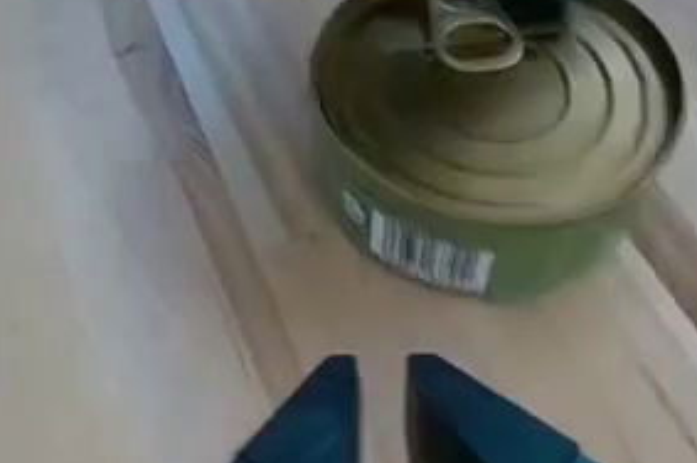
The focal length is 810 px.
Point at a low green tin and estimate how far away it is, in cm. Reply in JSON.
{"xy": [493, 252], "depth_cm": 17.3}
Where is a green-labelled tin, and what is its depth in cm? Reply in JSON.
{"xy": [501, 141], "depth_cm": 17.4}
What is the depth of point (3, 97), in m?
0.23
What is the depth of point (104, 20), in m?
0.24
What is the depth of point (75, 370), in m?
0.18
